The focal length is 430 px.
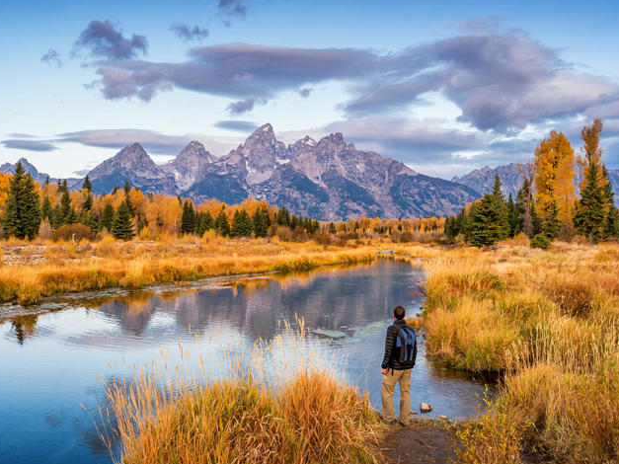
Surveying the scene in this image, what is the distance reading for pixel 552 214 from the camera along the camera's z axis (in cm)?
4344

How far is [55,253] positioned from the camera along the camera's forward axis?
34621mm

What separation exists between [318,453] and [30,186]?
61734 millimetres

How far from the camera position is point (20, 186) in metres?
53.2

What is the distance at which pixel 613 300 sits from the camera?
12.8 metres

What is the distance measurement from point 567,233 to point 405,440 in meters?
45.8

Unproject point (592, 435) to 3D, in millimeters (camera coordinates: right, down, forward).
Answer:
(3354, 2416, 5163)

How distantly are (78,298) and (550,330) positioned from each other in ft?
69.5

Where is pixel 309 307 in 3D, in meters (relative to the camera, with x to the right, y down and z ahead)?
(-0.01, 3.76, 21.28)

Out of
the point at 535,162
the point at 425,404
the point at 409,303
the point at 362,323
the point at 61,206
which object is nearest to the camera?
the point at 425,404

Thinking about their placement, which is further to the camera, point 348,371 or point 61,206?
point 61,206

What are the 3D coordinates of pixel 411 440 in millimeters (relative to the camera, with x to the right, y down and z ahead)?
(1601, 3294, 6817)

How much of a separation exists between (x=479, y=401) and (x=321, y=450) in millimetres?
4760

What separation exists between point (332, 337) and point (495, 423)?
10287mm

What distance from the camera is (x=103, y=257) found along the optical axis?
114 feet

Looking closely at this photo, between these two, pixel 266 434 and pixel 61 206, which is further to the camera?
pixel 61 206

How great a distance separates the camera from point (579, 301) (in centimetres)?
1372

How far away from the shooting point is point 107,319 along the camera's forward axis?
1761cm

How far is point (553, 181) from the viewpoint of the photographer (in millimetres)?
45009

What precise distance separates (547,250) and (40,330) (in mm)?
35648

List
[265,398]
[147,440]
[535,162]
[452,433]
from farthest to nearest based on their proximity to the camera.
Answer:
[535,162], [452,433], [265,398], [147,440]

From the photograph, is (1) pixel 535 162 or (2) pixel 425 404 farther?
(1) pixel 535 162

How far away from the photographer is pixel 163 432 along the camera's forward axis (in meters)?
4.78
